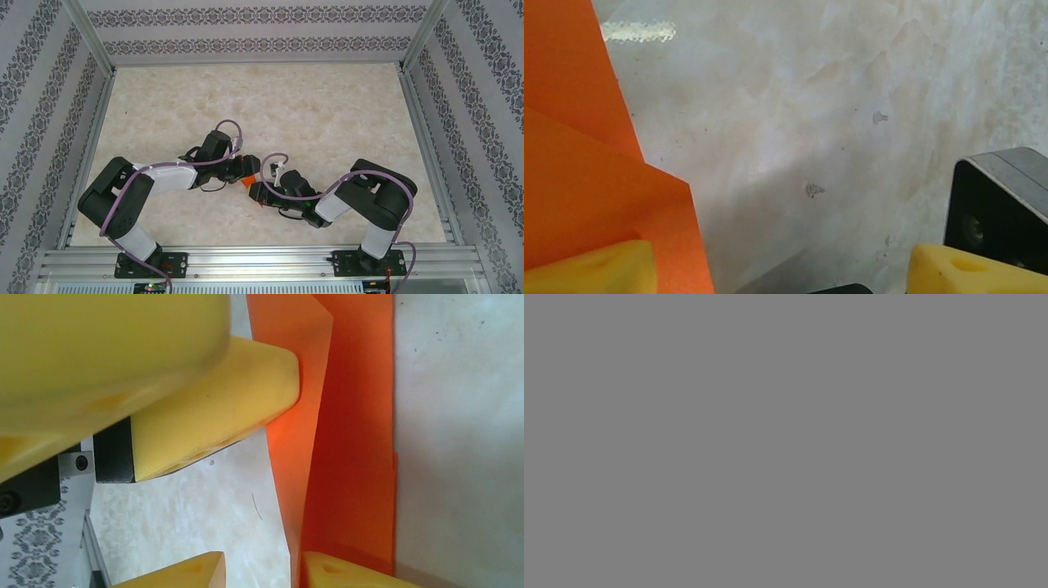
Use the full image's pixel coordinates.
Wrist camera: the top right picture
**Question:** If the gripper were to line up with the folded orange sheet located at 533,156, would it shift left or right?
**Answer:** Left, as far as I can tell.

